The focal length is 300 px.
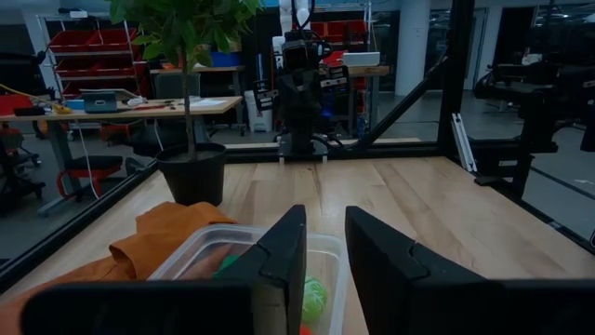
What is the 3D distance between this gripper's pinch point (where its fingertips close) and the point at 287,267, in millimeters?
47

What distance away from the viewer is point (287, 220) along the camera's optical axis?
3.65 inches

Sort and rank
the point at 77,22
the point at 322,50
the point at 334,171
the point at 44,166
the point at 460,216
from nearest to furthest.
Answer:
the point at 460,216 < the point at 322,50 < the point at 334,171 < the point at 44,166 < the point at 77,22

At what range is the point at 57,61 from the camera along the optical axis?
3.719 m

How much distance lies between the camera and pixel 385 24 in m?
4.679

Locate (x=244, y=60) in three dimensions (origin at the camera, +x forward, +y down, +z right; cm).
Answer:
(379.7, -139.5, -70.1)

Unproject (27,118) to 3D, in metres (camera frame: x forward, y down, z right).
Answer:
(2.109, -0.367, -1.925)

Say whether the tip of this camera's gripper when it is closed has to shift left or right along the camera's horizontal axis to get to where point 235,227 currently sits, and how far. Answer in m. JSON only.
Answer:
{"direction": "left", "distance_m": 0.083}

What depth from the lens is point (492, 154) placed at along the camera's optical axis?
2.507 feet

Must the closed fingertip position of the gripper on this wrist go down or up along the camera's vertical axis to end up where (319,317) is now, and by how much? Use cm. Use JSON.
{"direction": "down", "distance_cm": 12.6}

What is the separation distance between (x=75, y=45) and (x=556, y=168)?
5373 millimetres

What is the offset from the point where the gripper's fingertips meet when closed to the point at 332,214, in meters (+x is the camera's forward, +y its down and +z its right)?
(0.392, 0.054, 0.044)

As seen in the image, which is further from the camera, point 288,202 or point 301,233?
point 288,202

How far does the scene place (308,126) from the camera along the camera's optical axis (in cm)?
73.4

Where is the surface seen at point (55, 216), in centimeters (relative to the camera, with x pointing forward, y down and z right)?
(234.4, 36.0, -192.1)

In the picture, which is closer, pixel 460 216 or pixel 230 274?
pixel 230 274

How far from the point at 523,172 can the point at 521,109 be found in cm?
16.2

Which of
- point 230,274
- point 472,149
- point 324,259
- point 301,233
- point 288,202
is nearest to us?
point 230,274

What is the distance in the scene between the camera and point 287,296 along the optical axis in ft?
0.199

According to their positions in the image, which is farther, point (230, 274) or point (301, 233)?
point (301, 233)

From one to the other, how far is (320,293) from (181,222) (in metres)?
0.218

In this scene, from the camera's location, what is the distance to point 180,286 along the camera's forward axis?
3.5 cm

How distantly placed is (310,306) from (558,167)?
3.214 metres

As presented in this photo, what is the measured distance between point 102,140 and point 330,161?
12.460ft

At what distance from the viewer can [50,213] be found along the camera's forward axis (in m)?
2.381

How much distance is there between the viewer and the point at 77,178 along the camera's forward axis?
2551 millimetres

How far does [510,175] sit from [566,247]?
44.8cm
